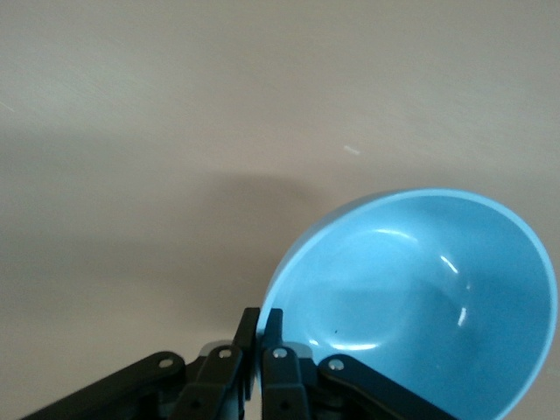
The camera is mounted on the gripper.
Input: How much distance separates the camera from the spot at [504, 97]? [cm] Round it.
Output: Approximately 26 centimetres.
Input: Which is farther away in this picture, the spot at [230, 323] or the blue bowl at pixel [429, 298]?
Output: Looks like the spot at [230, 323].
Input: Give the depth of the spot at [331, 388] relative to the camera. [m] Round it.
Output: That's 0.11 metres.
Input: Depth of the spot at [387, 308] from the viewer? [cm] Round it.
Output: About 19 centimetres.
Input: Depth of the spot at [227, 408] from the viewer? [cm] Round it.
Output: 10 centimetres.
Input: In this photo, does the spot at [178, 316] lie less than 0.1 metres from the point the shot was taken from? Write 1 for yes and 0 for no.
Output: 0
